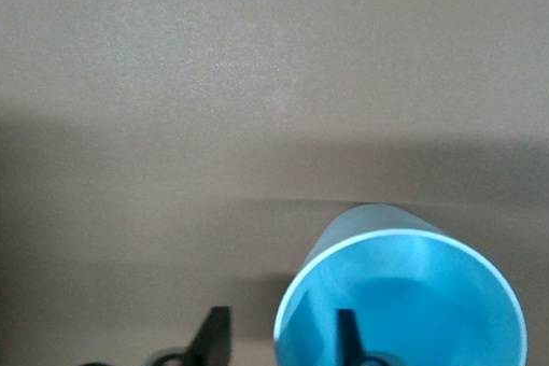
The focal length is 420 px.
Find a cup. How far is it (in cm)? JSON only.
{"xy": [435, 308], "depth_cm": 18.7}
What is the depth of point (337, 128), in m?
0.198
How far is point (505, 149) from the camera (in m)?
0.195
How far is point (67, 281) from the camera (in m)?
0.221
